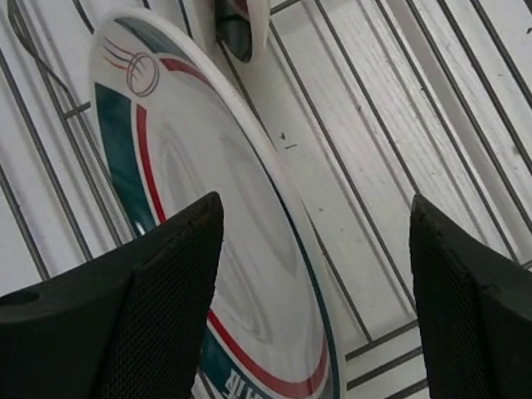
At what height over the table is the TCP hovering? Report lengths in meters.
0.163 metres

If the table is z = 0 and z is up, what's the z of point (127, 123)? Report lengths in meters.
0.055 metres

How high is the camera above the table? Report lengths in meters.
0.313 metres

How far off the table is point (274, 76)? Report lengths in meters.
0.000 metres

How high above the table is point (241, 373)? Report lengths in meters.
0.043 metres

